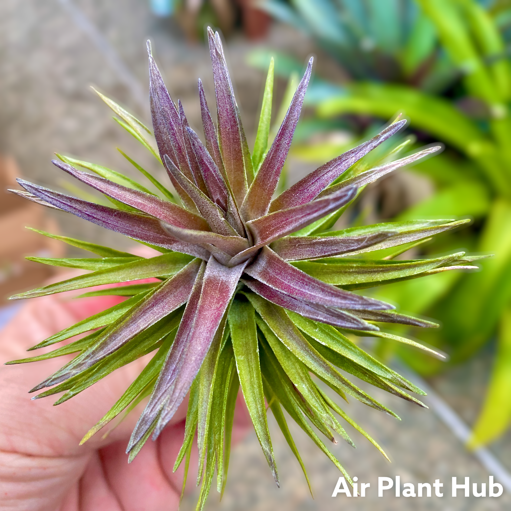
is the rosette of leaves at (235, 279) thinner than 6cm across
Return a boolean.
False
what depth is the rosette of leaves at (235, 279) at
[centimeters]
16.3cm.
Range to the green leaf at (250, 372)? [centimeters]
16.4cm.
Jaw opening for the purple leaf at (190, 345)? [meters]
0.008m.
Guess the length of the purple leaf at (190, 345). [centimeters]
4.8cm.
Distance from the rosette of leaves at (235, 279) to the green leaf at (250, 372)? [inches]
0.9in.
